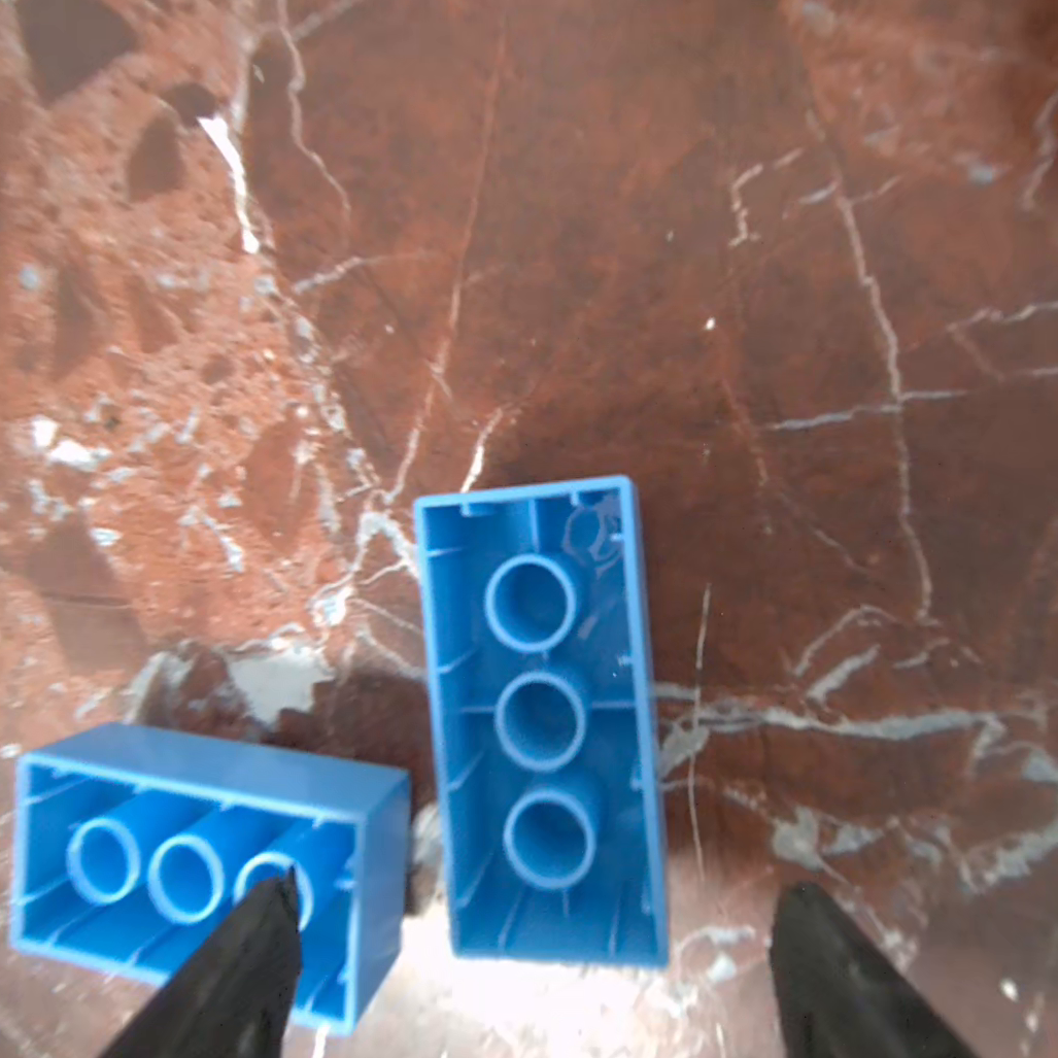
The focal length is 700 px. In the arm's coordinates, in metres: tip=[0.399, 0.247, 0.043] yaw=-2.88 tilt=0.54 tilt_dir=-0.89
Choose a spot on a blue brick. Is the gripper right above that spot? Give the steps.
Blue brick: at (156, 816)
Where the gripper would land: (525, 894)
Offset right in the picture ≈ -0.066 m
Offset up in the picture ≈ 0.003 m
Picture right, in the arm's axes = (cos(yaw), sin(yaw)) = (cos(-2.88), sin(-2.88)) = (-0.966, -0.259)
Picture up, in the arm's axes = (-sin(yaw), cos(yaw)) = (0.259, -0.966)
Move = offset right · picture right + offset up · picture up = -0.066 · (-0.966, -0.259) + 0.003 · (0.259, -0.966) = (0.065, 0.014) m
New position = tip + move = (0.399, 0.247) + (0.065, 0.014) = (0.464, 0.261) m
Distance to move = √(0.065² + 0.014²) = 0.066 m
Lined up (within 0.02 m)? 0.066 ≥ 0.02, so no
